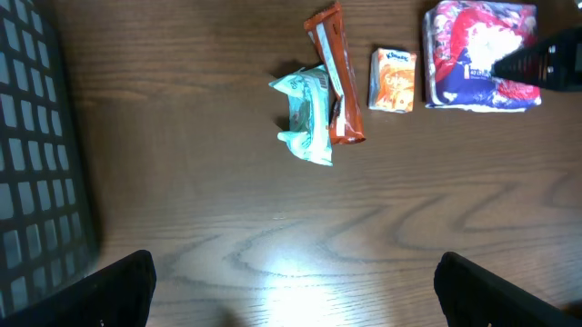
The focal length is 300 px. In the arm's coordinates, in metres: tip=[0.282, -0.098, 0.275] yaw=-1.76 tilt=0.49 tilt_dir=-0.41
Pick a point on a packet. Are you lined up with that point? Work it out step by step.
Packet: at (304, 84)
Spot straight below the gripper: (265, 195)
Offset right in the picture ~ 0.040 m
Offset up in the picture ~ 0.131 m
Picture right, in the arm's axes = (cos(yaw), sin(yaw)) = (cos(-1.76), sin(-1.76)) = (-0.188, -0.982)
Picture up, in the arm's axes = (-sin(yaw), cos(yaw)) = (0.982, -0.188)
Move = offset right * picture right + offset up * picture up = 0.040 * (-0.188, -0.982) + 0.131 * (0.982, -0.188) = (0.121, -0.064) m
Target = tip + move = (0.282, -0.098) + (0.121, -0.064) = (0.403, -0.162) m
Distance to move = sqrt(0.121**2 + (-0.064)**2) = 0.137 m
Lined up (within 0.02 m)? 0.137 >= 0.02, so no
